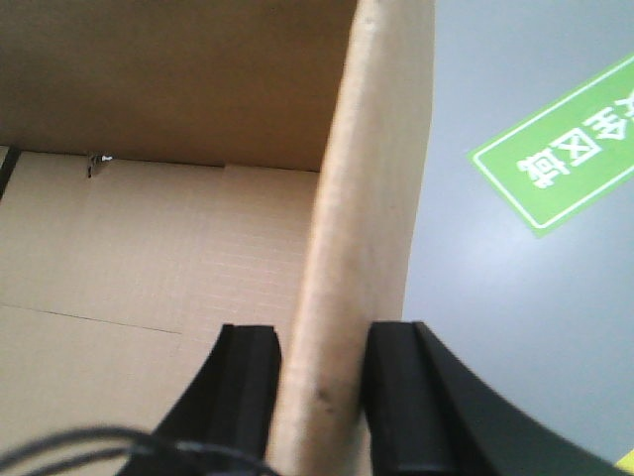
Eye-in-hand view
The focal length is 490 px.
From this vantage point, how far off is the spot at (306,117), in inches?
Close to 10.8 in.
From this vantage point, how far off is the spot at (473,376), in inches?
Close to 3.5 in.
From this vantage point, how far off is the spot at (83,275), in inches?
Close to 14.5 in.
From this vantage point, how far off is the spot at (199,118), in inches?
Close to 11.6 in.
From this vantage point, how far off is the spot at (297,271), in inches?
Close to 13.3 in.
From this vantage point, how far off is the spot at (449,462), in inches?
Close to 2.9 in.
